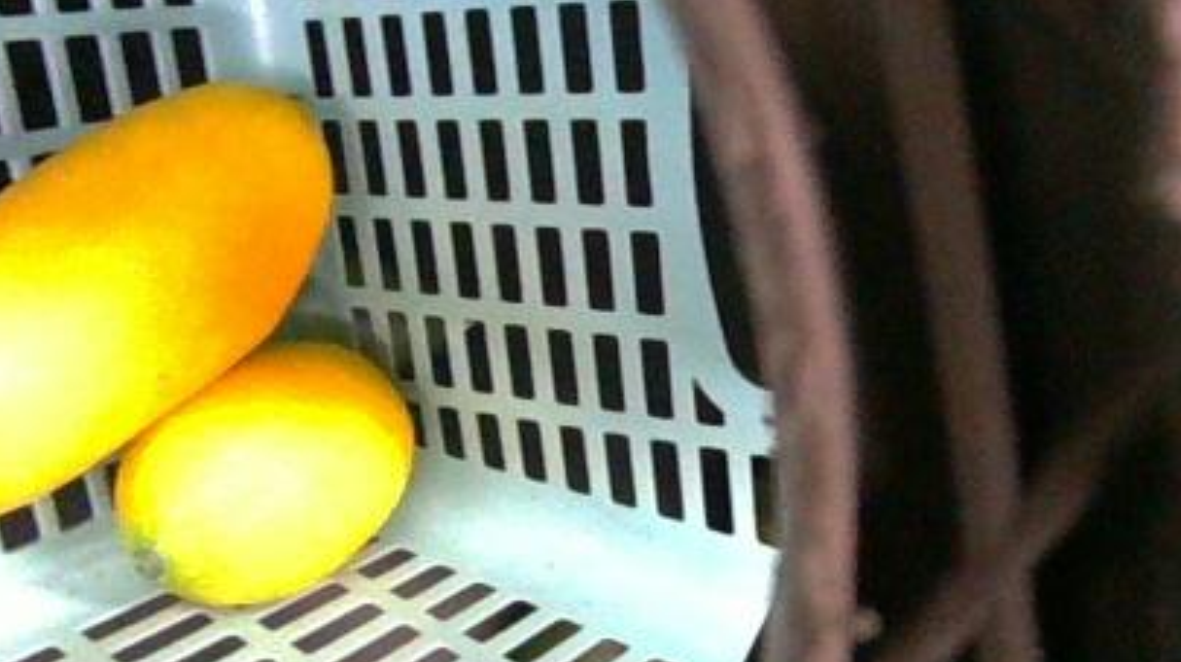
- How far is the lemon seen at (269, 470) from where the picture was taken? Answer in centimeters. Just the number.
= 27.6
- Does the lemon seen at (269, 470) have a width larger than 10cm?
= no
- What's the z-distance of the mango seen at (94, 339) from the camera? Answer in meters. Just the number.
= 0.236
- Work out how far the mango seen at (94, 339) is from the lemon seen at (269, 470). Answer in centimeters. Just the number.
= 5.4
